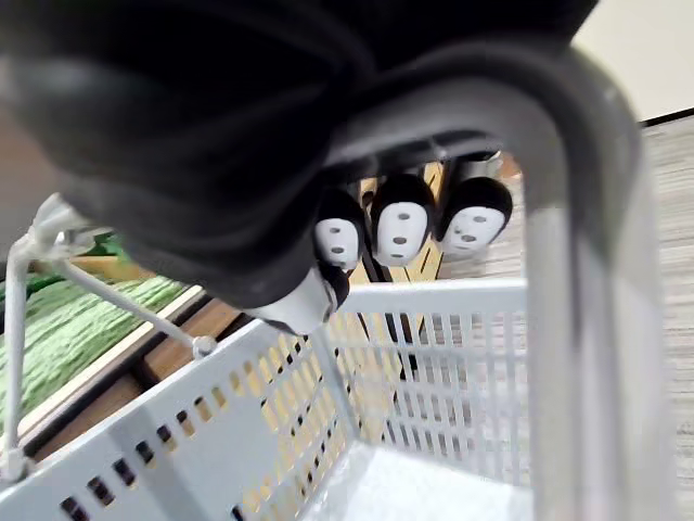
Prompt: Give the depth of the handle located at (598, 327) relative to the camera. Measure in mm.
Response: The camera sees the handle located at (598, 327) at a depth of 45 millimetres.

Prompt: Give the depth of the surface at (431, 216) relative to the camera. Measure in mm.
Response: The camera sees the surface at (431, 216) at a depth of 92 millimetres.

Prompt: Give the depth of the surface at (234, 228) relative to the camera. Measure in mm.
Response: The camera sees the surface at (234, 228) at a depth of 65 millimetres.

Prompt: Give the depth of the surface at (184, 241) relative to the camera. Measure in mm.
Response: The camera sees the surface at (184, 241) at a depth of 65 millimetres.

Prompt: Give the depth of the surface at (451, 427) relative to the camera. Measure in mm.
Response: The camera sees the surface at (451, 427) at a depth of 296 millimetres.

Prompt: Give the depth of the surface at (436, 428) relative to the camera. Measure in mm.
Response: The camera sees the surface at (436, 428) at a depth of 302 millimetres.

